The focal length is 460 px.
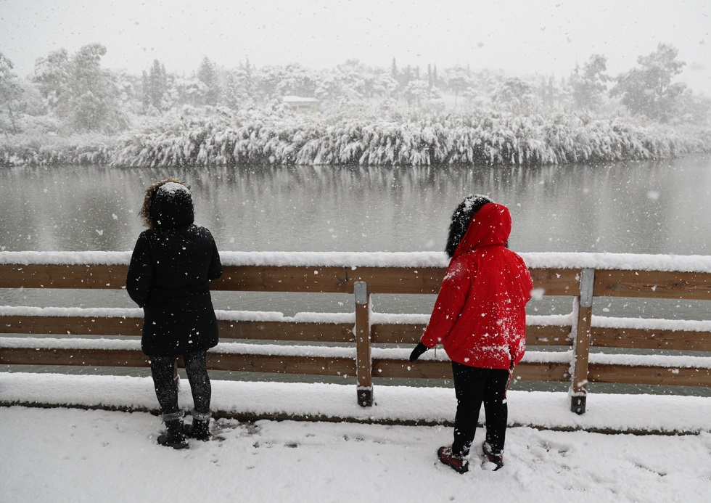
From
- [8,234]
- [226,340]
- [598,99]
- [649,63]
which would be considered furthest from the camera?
[598,99]

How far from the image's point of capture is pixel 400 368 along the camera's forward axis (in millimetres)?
2936

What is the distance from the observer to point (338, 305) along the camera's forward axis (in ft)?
25.3

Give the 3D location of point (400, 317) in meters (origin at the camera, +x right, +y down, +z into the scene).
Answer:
(0.28, 0.41, 2.86)

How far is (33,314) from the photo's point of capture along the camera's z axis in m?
3.12

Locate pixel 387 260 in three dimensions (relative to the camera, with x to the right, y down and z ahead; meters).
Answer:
(0.18, 0.05, 2.67)

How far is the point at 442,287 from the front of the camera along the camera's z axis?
2.19m

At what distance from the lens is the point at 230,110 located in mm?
29938

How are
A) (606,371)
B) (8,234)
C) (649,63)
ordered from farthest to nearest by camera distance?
(649,63), (8,234), (606,371)

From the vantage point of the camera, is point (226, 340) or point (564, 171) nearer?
point (226, 340)

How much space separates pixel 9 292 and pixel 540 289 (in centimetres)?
967

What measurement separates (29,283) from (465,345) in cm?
273

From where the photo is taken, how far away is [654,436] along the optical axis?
2662 millimetres

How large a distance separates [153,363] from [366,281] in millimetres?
1324

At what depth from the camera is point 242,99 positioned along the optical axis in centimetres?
6981

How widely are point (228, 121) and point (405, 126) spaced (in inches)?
429

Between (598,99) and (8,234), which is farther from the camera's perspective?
(598,99)

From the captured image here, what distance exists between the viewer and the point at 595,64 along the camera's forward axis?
58062 millimetres

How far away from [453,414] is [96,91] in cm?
4796

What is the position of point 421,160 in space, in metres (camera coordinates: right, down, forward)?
(3.37, -4.61, 23.22)

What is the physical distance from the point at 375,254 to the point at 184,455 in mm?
1582

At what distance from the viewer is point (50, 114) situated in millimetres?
46656

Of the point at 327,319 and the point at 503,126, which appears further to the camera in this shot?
the point at 503,126
